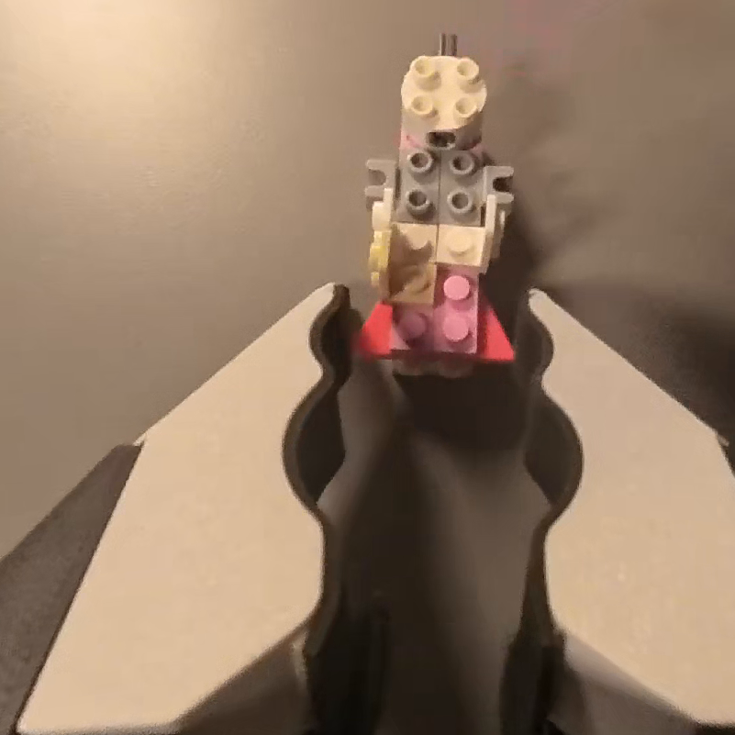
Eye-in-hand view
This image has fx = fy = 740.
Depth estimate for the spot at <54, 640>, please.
Around 73 millimetres.

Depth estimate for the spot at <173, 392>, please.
Around 153 millimetres.

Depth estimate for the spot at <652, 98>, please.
Around 166 millimetres.

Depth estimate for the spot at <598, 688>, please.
Around 66 millimetres.

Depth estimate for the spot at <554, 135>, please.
Around 165 millimetres.

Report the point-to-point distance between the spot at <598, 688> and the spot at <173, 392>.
Straight line: 108 millimetres.

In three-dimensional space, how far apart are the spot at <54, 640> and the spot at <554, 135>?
They're about 141 millimetres apart.

